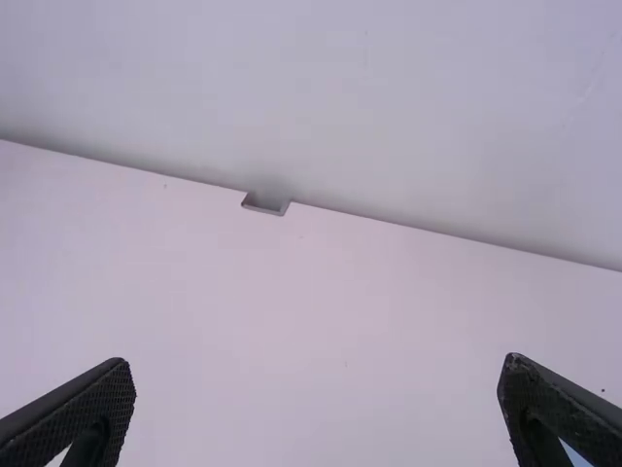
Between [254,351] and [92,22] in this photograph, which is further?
[92,22]

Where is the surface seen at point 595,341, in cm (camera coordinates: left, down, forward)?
(-30.1, 10.9, 40.2)

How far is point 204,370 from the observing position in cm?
38.0

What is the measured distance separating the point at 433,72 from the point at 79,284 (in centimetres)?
45.7

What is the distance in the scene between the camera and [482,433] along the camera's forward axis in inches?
13.47

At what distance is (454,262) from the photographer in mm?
471

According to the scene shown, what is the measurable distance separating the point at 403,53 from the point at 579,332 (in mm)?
348

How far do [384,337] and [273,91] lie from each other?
305mm

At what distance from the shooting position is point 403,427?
0.35m

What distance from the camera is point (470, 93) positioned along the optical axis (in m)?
0.38

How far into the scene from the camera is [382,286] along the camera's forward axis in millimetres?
447

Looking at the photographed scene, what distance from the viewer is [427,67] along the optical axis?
1.225 feet

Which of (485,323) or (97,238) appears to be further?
(97,238)

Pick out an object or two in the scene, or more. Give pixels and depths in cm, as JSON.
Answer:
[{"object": "wall", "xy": [341, 89], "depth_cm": 41.8}]

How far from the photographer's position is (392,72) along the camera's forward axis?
15.26 inches

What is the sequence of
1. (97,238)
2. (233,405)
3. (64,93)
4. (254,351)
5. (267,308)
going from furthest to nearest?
(64,93) → (97,238) → (267,308) → (254,351) → (233,405)

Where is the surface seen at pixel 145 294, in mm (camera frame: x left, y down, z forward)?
(192, 65, 437)

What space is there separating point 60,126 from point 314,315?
0.52 meters
